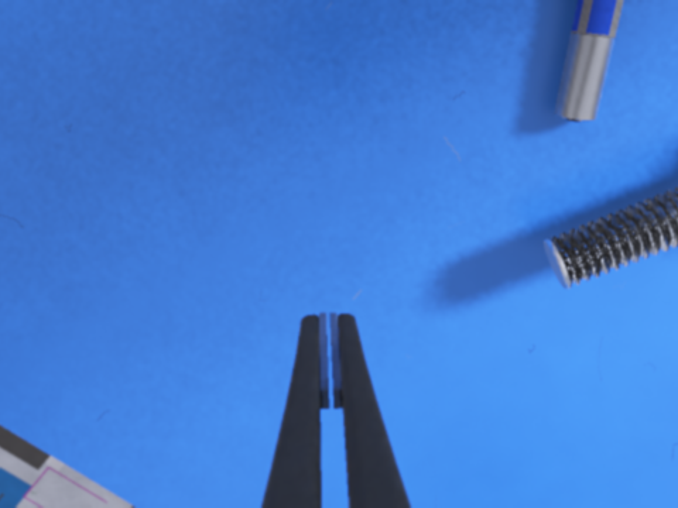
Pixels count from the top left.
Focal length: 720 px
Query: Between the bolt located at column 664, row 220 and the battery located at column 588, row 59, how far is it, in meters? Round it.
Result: 0.06 m
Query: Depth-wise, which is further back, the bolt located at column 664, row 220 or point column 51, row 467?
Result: point column 51, row 467
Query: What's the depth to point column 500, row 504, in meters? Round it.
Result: 0.33 m
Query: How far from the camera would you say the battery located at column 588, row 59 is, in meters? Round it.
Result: 0.24 m
